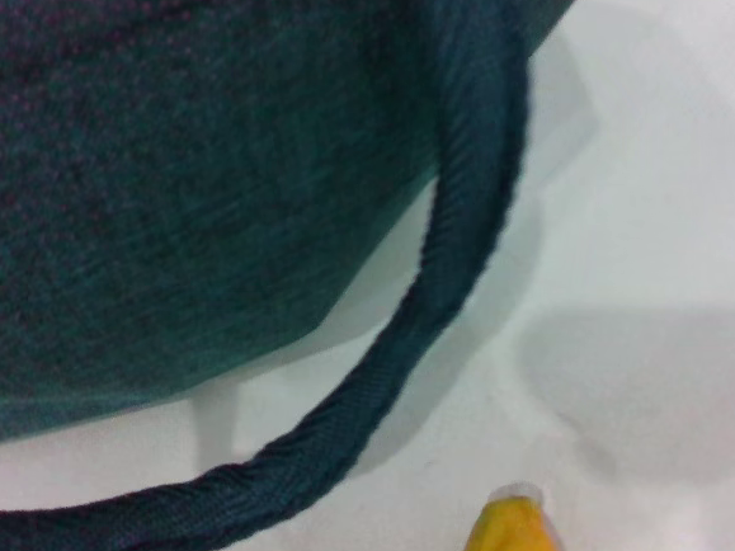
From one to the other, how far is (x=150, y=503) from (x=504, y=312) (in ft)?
0.383

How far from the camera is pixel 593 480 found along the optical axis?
0.209m

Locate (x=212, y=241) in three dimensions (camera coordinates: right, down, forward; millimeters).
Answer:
(-24, -5, 120)

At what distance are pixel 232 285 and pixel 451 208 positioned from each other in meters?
0.043

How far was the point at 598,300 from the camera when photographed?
223 millimetres

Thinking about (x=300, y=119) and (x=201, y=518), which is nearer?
(x=300, y=119)

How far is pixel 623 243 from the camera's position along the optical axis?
8.99 inches

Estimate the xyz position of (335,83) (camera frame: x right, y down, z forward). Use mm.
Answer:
(-4, -26, 104)

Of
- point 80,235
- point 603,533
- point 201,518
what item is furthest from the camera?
point 603,533

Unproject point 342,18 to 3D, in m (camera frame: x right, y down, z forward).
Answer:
(-0.003, -0.032, 0.096)

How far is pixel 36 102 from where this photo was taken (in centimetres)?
8.8

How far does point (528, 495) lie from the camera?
208 mm

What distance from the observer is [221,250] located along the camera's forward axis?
12.4 centimetres

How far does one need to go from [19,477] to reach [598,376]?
0.543 ft

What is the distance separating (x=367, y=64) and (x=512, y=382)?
134 mm

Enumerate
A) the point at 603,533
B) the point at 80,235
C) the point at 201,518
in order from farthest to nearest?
the point at 603,533 > the point at 201,518 > the point at 80,235

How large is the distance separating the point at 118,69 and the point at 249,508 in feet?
0.300

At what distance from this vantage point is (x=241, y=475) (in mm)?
150

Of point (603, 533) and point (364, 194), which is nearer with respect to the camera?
point (364, 194)

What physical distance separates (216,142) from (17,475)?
6.30 inches

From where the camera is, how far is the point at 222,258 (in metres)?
0.126

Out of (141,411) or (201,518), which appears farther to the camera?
(141,411)

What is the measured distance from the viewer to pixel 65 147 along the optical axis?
93 mm
